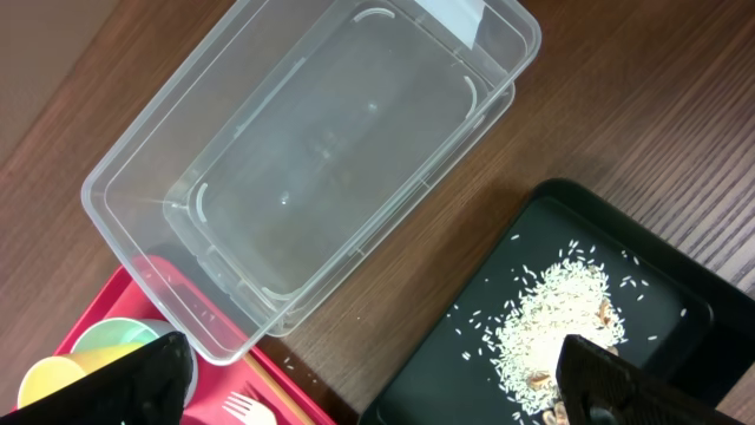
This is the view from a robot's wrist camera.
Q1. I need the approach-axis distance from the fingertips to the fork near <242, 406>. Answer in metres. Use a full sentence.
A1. Measured along the approach axis, the fingertips are short of the fork near <242, 406> by 0.178m.

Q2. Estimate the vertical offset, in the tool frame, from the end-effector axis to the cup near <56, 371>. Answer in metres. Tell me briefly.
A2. It's 0.170m down.

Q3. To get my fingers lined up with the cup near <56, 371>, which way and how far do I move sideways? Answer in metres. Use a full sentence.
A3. Taken left-right from the claw, the cup near <56, 371> is located 0.254m left.

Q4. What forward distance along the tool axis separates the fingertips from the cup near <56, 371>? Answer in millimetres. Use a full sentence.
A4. In the pointing direction, the distance still to close between the jaws and the cup near <56, 371> is 148mm.

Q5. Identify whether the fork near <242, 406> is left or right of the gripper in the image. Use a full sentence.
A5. Aligning the TCP with the fork near <242, 406> requires a shift to the left.

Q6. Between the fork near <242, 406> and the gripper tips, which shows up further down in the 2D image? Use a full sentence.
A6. The fork near <242, 406> is further down in the 2D image.

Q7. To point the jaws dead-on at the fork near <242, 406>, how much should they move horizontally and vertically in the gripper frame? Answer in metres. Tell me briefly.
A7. It's 0.126m left and 0.246m down in the gripper's frame.

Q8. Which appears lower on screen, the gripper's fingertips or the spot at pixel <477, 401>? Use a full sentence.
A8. In the shot, the spot at pixel <477, 401> appears lower than the gripper's fingertips.

